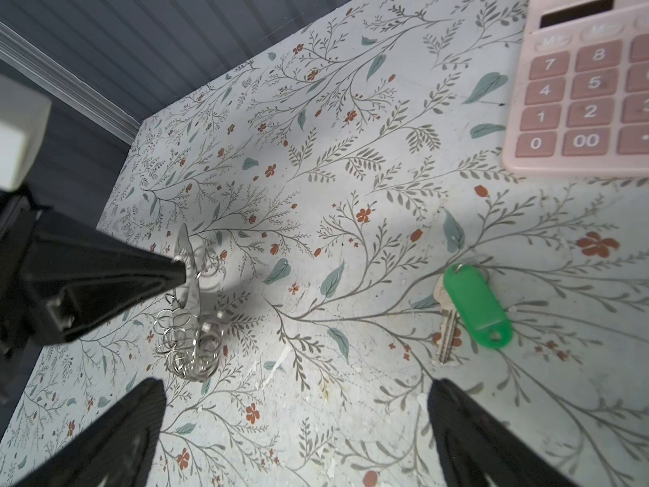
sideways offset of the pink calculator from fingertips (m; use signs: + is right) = +0.173
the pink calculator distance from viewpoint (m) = 0.151
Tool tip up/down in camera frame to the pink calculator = up
